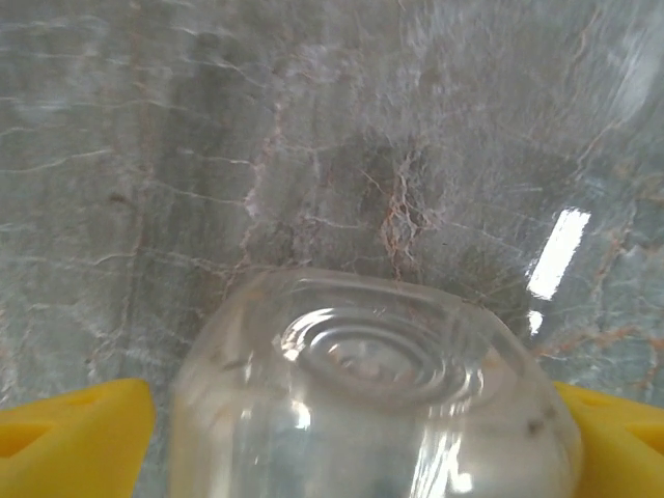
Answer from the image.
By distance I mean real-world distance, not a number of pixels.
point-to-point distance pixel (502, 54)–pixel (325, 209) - 2 inches
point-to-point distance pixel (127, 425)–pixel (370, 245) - 3 inches
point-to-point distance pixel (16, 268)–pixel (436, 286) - 5 inches
